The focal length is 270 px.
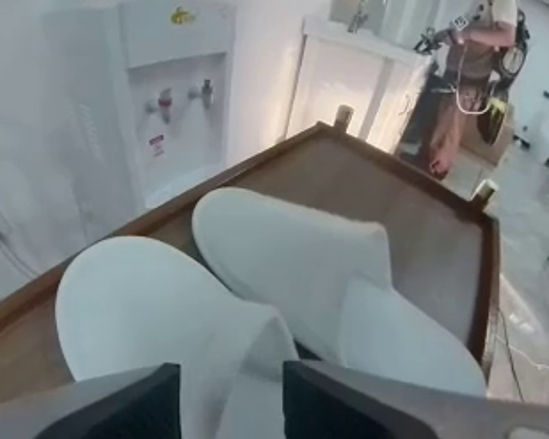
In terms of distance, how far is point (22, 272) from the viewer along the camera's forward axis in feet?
1.916

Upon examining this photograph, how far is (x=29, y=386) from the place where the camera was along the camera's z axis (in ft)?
0.337

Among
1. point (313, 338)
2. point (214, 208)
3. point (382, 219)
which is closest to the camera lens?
point (313, 338)

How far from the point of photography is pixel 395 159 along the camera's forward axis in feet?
1.225

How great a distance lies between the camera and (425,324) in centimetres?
18.4

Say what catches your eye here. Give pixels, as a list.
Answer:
- person [480, 52]

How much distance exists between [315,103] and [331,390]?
1407 mm

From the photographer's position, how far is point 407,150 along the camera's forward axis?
6.233ft

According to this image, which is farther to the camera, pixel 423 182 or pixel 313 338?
pixel 423 182

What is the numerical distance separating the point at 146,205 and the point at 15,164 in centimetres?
36.3

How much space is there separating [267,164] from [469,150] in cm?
312.3

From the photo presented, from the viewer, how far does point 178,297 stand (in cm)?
12.7

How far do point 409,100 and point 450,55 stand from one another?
1.756 ft

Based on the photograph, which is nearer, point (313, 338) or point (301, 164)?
point (313, 338)

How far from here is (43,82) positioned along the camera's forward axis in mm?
433

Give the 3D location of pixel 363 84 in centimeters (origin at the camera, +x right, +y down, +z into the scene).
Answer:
(41.2, -60.8, 114.9)

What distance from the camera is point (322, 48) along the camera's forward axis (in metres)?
1.137

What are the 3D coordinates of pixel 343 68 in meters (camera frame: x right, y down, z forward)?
(0.329, -0.686, 1.149)
